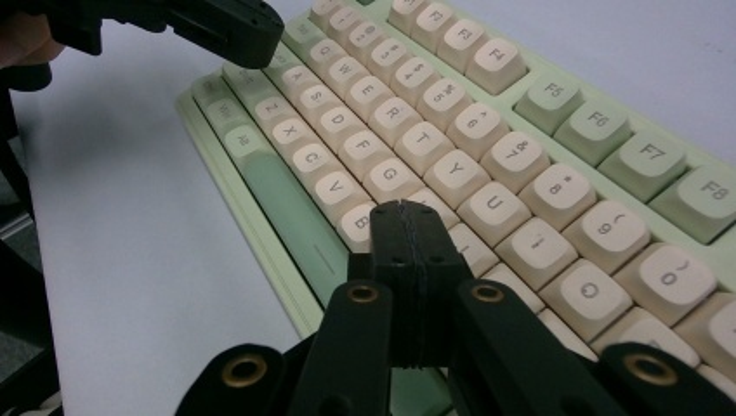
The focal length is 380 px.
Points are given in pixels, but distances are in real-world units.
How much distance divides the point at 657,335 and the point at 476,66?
111 millimetres

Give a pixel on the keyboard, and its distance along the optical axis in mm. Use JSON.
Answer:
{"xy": [521, 111], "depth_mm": 143}

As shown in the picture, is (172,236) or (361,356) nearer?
(361,356)

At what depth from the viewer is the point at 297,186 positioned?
0.151 m

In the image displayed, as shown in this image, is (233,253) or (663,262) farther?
(233,253)

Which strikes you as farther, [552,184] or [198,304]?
[198,304]

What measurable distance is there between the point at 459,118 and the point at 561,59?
9.4 cm

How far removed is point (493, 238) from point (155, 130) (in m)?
0.204

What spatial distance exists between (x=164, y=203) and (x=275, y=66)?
90 millimetres

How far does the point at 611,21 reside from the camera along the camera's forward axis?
0.202m

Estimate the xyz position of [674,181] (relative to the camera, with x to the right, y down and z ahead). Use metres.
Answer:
(0.094, -0.008, 0.114)

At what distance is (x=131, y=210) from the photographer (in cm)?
19.5

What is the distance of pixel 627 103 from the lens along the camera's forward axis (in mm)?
173

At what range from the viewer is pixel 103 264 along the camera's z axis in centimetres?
18.1

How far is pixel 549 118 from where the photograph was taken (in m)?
0.135

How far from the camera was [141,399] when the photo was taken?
0.144m

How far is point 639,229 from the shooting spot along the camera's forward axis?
108mm

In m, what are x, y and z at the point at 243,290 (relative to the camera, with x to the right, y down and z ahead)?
(-0.052, 0.035, 0.160)
